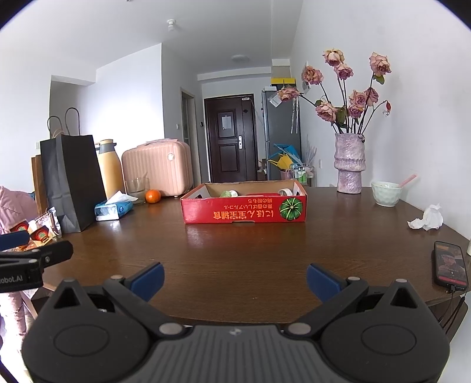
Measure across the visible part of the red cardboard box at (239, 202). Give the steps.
Actual size ≈ 32.4 cm
Endpoints: (180, 204), (307, 200)
Apparent size = √((307 − 180)² + (204 − 200)²) = 127 px
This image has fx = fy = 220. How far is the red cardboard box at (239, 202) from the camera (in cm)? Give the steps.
Depth = focal length × actual size ÷ apparent size = 220 × 32.4 ÷ 127 = 56.1 cm
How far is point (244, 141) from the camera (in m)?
4.969
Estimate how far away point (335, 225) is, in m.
0.496
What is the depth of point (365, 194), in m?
0.760
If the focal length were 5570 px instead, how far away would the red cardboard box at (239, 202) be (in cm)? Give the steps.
Depth = focal length × actual size ÷ apparent size = 5570 × 32.4 ÷ 127 = 1421.0 cm
